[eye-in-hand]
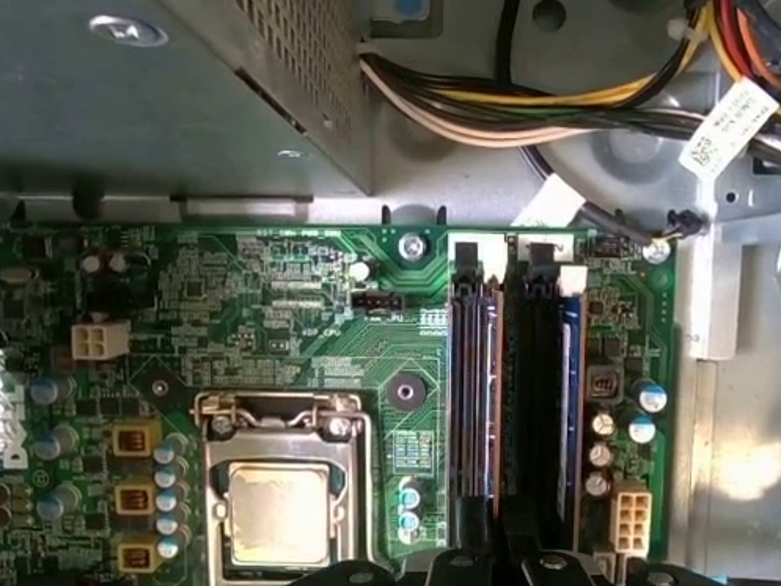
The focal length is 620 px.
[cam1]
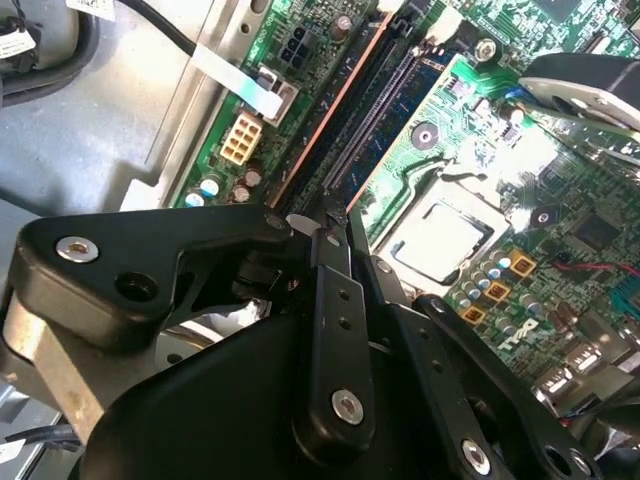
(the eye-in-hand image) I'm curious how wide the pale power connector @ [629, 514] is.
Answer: 1.2 cm or so.
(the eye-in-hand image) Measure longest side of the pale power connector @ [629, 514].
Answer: Somewhere around 2.0 cm.
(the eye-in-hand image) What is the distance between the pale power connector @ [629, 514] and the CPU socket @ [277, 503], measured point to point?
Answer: Roughly 10.5 cm in a straight line.
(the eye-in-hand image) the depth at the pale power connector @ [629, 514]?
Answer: Roughly 18.2 cm.
